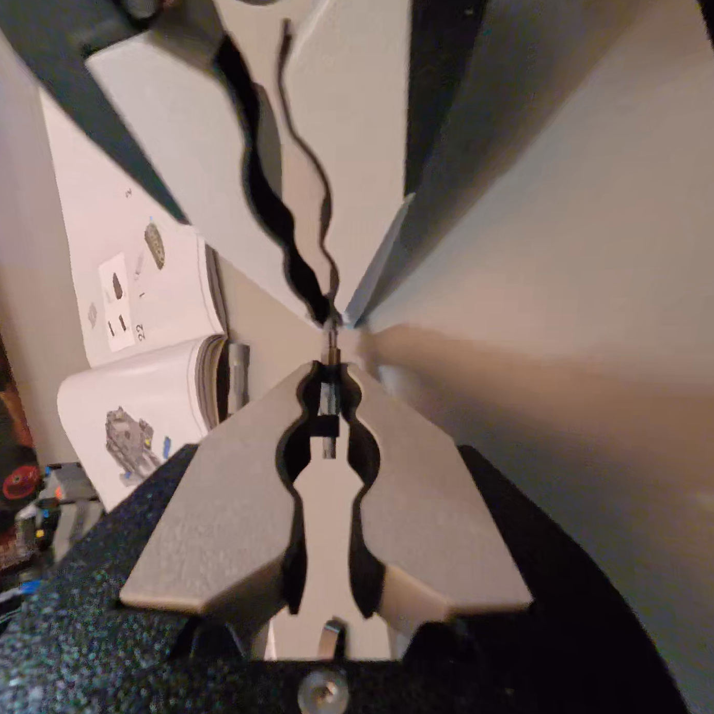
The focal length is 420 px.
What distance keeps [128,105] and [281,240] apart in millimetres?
45

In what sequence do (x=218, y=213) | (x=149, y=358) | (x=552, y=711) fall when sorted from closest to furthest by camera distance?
(x=552, y=711), (x=218, y=213), (x=149, y=358)

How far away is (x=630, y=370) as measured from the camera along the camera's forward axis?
0.410 feet

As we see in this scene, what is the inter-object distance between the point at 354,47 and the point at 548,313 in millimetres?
89

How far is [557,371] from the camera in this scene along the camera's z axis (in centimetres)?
13.4

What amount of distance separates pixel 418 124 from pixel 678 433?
10.6 centimetres

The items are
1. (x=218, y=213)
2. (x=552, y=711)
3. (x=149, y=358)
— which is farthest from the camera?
(x=149, y=358)

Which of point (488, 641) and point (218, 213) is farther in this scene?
point (218, 213)

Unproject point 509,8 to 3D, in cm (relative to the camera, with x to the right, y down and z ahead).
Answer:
(4.4, -10.1, 14.2)

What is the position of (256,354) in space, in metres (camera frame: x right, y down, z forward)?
(-0.048, 0.001, 0.196)

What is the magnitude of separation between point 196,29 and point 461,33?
5.4cm

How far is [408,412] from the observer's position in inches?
4.27

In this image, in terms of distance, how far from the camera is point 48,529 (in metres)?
0.233

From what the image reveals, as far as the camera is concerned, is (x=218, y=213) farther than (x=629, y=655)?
Yes

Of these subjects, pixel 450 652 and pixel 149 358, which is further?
pixel 149 358

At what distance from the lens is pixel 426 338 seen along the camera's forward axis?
0.155 meters

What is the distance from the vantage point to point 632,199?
126 millimetres

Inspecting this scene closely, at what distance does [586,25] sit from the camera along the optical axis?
0.132m

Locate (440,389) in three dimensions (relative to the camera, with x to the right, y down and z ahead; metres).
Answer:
(0.030, 0.013, 0.153)

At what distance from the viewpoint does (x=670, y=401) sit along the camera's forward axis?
0.396 ft

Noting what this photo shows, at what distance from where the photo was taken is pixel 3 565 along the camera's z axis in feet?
0.880

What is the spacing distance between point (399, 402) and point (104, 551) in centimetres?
7.7

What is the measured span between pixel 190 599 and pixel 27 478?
350 mm
